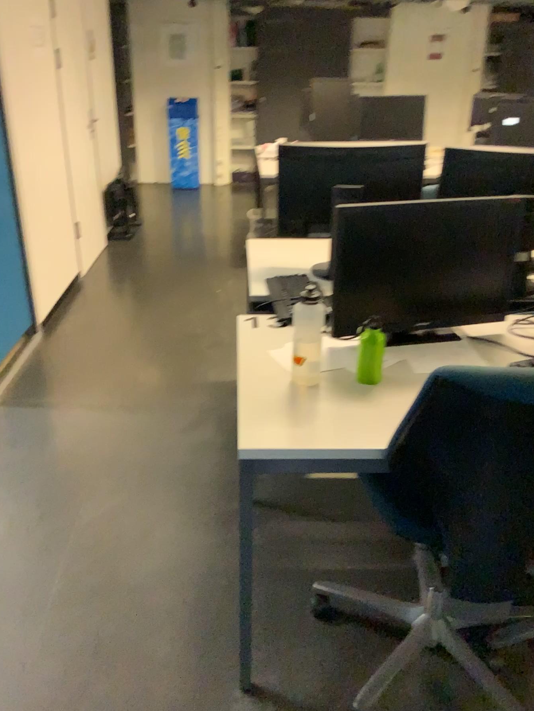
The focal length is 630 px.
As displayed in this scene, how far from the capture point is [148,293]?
446cm

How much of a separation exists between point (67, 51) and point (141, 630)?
13.4 feet

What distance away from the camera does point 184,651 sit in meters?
1.74

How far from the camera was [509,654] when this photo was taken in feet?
5.62

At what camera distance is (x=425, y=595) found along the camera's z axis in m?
1.50

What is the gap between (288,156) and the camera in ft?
7.77

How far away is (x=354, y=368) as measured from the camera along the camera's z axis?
63.6 inches

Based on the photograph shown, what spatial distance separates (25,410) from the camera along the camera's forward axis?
116 inches

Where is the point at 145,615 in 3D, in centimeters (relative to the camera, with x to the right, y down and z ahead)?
(-35, 76, 186)

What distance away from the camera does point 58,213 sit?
4165 mm

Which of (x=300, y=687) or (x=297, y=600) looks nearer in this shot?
(x=300, y=687)

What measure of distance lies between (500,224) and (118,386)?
6.66 feet

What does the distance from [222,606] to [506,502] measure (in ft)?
3.33

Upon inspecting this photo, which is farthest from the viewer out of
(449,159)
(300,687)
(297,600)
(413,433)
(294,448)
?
(449,159)

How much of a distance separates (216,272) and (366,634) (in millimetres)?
3525

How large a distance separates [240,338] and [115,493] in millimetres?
915

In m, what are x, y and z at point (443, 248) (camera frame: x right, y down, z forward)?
(0.51, -0.31, 1.82)

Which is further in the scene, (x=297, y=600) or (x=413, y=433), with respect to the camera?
(x=297, y=600)

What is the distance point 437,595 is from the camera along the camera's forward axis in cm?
143

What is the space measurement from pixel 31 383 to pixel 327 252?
1690 mm

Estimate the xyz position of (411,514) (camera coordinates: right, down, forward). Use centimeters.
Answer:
(34, 38, 152)

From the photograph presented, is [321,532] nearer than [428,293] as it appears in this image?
No

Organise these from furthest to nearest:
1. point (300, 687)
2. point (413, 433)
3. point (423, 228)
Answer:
point (423, 228) → point (300, 687) → point (413, 433)
